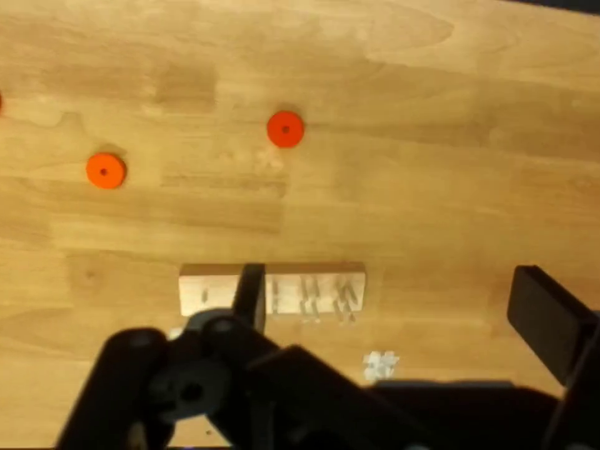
Input: What's the z-distance of the tabletop seen at column 430, row 207 from the camera in cm?
Output: About 52.8 centimeters.
Input: What's the range from the camera to the wooden holder seen at column 290, row 291 in cm?
Output: About 53.7 centimeters.
Input: Range to the spot at column 138, row 122 in cm?
Output: About 45.2 centimeters.
Input: Depth to the spot at column 479, row 279, please. I need it in cm.
Output: About 57.6 centimeters.
Input: Okay, how far behind the spot at column 250, row 360 does the spot at column 536, row 191 sit in cm?
Output: About 43.8 centimeters.
Input: What's the camera depth reading for the spot at column 211, row 163 in cm?
Output: About 47.7 centimeters.
